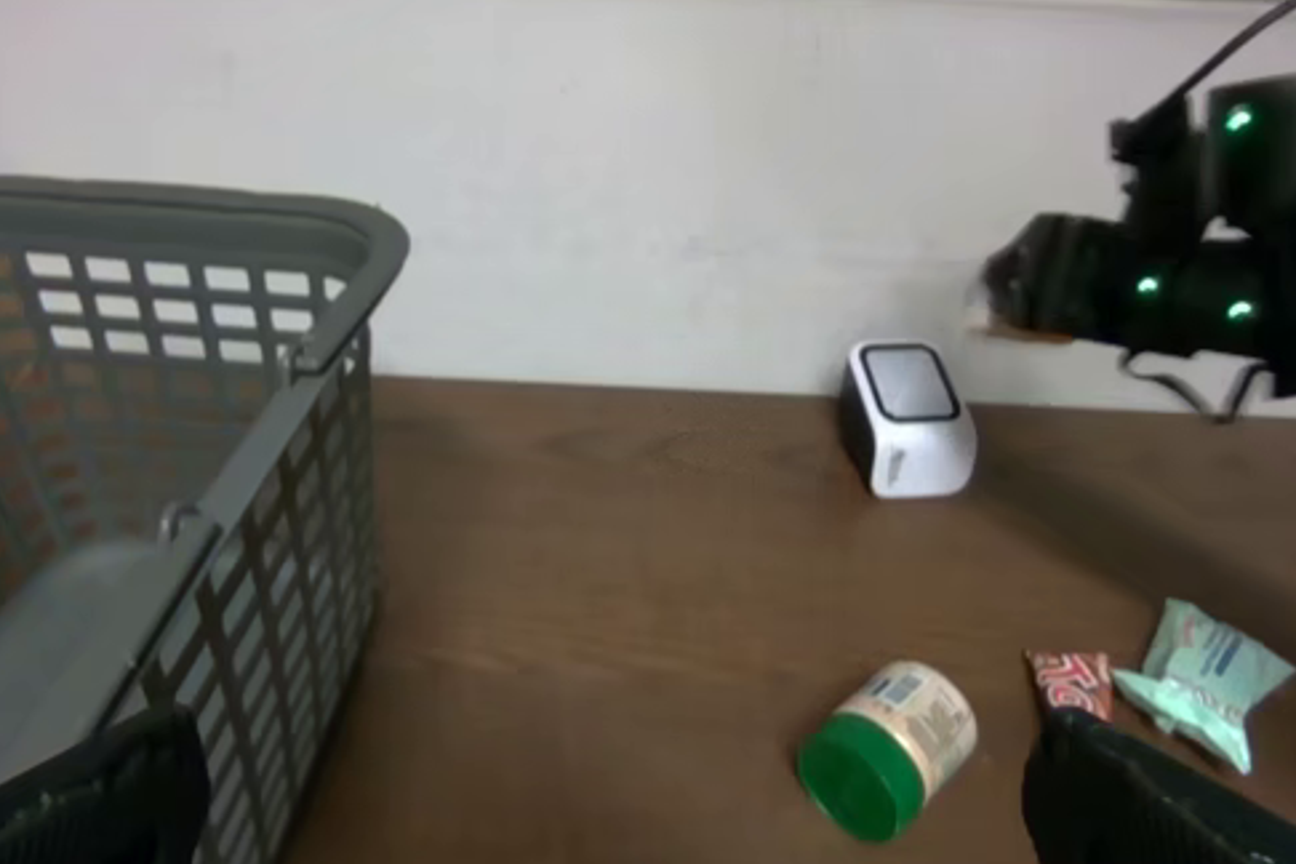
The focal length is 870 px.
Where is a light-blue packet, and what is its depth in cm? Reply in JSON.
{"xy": [1209, 673], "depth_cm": 54.7}
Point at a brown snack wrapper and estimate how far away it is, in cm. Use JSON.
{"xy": [1073, 673], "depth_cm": 56.5}
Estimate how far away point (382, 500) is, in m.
0.692
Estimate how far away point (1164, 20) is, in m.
0.639
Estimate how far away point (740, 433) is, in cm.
78.2
